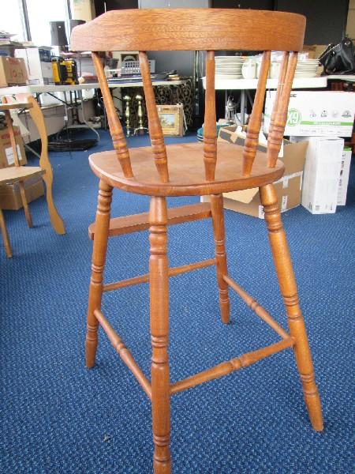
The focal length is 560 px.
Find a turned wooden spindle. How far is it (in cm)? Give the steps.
Location: (158, 334)
Endpoints: (156, 197), (161, 472)
Size in the image = sqrt((161 - 156)^2 + (472 - 197)^2) = 275 px
Physical size: about 60.0 cm
Distance = focal length * physical size / size in the image = 560 * 60.0 / 275 = 122.2 cm
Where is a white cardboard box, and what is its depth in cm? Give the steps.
Location: (321, 174)
Endpoints: (319, 213), (324, 137)
Size in the image = sqrt((324 - 319)^2 + (213 - 137)^2) = 76 px
Physical size: about 34.0 cm
Distance = focal length * physical size / size in the image = 560 * 34.0 / 76 = 250.5 cm
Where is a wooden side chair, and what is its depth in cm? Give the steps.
Location: (194, 182)
Endpoints: (169, 470), (191, 9)
Size in the image = sqrt((191 - 169)^2 + (470 - 9)^2) = 462 px
Physical size: about 100.5 cm
Distance = focal length * physical size / size in the image = 560 * 100.5 / 462 = 121.8 cm
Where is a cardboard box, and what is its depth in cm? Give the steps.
Location: (281, 186)
Endpoints: (204, 201), (304, 163)
Size in the image = sqrt((304 - 204)^2 + (201 - 163)^2) = 107 px
Physical size: about 47.8 cm
Distance = focal length * physical size / size in the image = 560 * 47.8 / 107 = 250.2 cm
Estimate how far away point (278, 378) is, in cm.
155.1
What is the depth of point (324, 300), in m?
1.840
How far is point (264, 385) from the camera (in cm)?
153.0
